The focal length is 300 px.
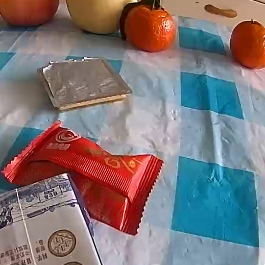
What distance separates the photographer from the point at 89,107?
0.231 metres

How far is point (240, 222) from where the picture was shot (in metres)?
0.169

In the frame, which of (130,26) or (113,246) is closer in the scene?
(113,246)

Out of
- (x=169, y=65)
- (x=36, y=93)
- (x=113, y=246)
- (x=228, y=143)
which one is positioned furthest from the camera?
(x=169, y=65)

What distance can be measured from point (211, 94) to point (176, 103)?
0.041 m

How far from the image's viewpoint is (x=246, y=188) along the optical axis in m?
0.188

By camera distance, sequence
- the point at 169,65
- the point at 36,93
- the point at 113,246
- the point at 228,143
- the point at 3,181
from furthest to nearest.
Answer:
1. the point at 169,65
2. the point at 36,93
3. the point at 228,143
4. the point at 3,181
5. the point at 113,246

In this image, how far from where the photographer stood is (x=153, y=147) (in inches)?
8.08

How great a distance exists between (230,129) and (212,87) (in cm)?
5.5

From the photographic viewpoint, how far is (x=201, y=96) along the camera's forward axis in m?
0.259

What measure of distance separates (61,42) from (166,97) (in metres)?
0.139

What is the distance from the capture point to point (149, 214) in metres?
0.165

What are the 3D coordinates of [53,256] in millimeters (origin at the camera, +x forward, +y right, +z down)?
(104, -28, 47)

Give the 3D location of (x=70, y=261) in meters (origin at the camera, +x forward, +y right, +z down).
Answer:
(0.104, -0.022, 0.048)

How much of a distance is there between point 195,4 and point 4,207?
1.328 metres

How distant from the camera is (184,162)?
0.651 feet

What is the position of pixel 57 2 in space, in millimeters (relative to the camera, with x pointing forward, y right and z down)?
(350, -81, -167)

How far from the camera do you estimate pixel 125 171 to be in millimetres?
158

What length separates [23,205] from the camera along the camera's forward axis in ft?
0.396

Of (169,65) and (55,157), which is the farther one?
(169,65)

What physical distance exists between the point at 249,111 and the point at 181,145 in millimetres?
87

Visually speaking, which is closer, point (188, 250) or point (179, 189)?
point (188, 250)

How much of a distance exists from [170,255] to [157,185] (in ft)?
0.150
